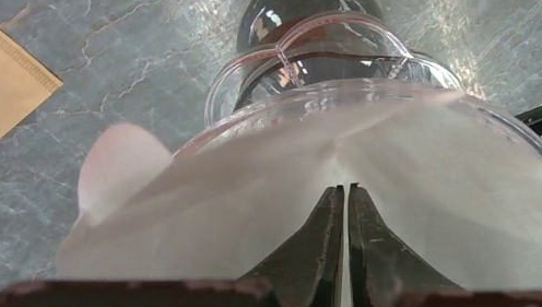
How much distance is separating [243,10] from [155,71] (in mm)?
66

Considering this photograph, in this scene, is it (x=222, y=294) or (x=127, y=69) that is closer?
(x=222, y=294)

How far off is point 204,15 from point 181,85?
0.154 feet

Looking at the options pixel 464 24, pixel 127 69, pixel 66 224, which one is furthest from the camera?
pixel 66 224

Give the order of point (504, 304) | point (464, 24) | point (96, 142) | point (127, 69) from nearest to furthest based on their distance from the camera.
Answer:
point (504, 304), point (464, 24), point (127, 69), point (96, 142)

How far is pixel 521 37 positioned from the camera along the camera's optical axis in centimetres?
27.7

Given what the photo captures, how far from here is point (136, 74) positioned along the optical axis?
30.3cm

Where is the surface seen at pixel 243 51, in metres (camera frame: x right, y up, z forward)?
(-0.016, 0.061, 0.289)

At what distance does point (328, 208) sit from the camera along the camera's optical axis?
0.122 m

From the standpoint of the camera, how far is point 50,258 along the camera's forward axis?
37.6 cm

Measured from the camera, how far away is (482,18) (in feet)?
0.894

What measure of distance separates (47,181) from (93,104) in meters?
0.069

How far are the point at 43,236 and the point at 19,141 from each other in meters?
0.076

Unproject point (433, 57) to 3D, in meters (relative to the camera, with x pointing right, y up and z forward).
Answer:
(0.103, 0.061, 0.286)

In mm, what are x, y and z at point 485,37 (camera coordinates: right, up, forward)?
(135, 73, 278)

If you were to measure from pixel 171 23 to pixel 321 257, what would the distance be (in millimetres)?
229

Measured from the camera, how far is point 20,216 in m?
0.358

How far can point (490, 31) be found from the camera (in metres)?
0.276

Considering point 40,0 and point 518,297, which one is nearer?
point 518,297

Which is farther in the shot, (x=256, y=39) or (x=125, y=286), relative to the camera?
(x=256, y=39)

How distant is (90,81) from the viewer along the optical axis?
12.06 inches

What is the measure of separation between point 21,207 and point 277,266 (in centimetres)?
31.6

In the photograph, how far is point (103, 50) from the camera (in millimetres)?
297
